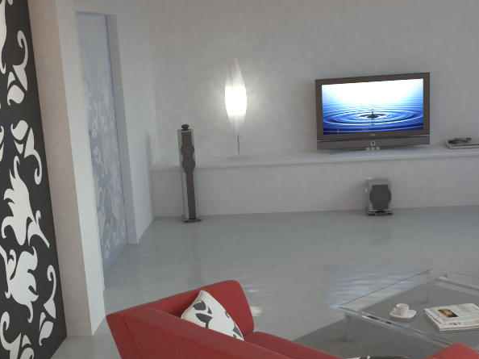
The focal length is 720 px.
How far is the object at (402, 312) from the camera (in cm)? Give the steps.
Endpoints: (389, 312), (416, 312)
True size ~ 17.3 cm
Apparent size = 416 - 389 = 27 px
Depth = focal length * true size / apparent size = 720 * 17.3 / 27 = 461.3 cm
